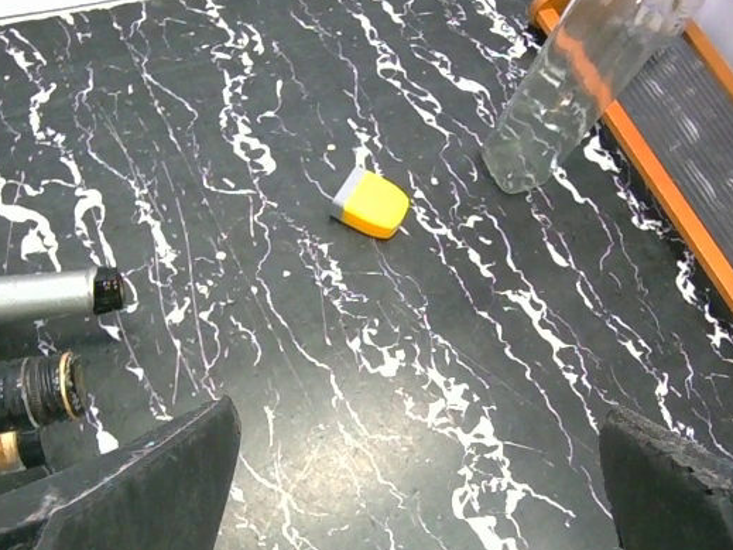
For my lab report, what is the width of the small yellow block seen at (x=374, y=205)? Give it in millimetres. A rough figure will do. Leave out the unit. 54
Out of the silver-capped bottle seen at (x=48, y=296) and the small yellow block seen at (x=374, y=205), which is closer in? silver-capped bottle
